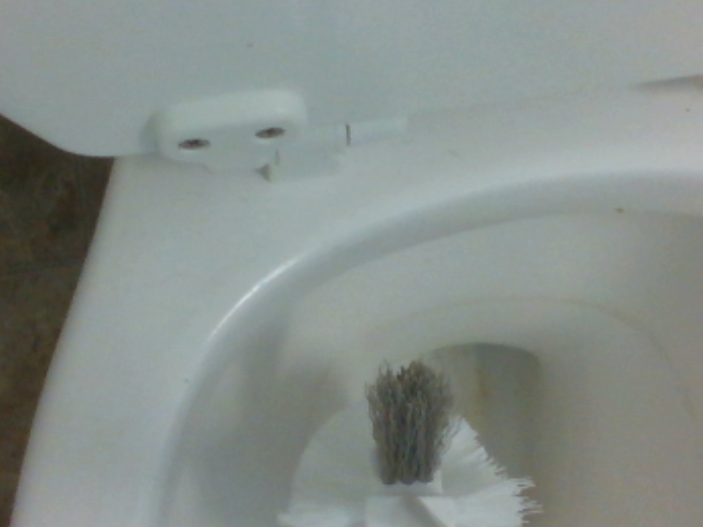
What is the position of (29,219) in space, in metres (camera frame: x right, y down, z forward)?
(-0.197, -0.027, 0.744)

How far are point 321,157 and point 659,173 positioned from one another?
0.11 meters

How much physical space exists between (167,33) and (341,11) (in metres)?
0.04

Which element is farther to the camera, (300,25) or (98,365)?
(98,365)

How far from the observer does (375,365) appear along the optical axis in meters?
0.55

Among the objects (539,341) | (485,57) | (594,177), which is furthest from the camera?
(539,341)

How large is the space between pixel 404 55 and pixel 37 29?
9.0 centimetres

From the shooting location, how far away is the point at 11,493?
0.71 meters

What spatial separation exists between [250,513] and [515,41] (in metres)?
0.23

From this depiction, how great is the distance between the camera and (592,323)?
547 millimetres

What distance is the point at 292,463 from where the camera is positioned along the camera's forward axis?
1.605 feet

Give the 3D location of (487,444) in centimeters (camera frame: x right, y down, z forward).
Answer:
(6.8, 9.2, 63.3)

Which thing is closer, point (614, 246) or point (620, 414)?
point (614, 246)

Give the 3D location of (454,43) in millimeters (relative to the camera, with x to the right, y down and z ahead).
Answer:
(25, -53, 296)

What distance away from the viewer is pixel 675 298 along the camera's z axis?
1.651ft

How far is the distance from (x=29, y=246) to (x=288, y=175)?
42.3 cm

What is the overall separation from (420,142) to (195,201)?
2.73 inches

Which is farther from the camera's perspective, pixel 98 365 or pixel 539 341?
pixel 539 341

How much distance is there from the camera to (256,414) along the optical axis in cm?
45.6

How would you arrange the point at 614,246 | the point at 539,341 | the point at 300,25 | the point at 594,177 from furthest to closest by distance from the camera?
1. the point at 539,341
2. the point at 614,246
3. the point at 594,177
4. the point at 300,25

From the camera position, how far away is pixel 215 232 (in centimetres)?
35.7

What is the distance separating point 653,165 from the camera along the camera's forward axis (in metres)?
0.38

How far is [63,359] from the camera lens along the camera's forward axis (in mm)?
347
